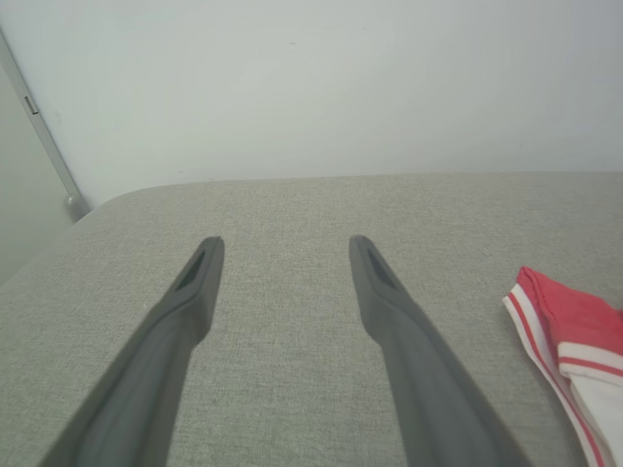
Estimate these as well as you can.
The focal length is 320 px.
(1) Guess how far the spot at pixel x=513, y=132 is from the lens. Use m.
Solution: 0.582
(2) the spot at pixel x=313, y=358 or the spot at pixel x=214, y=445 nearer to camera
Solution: spot at pixel x=214, y=445
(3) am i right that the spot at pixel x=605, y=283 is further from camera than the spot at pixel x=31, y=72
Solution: Nope.
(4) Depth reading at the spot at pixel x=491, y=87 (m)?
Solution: 0.542
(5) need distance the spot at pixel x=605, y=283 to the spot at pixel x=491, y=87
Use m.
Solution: 0.427
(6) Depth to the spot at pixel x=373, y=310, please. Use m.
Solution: 0.084
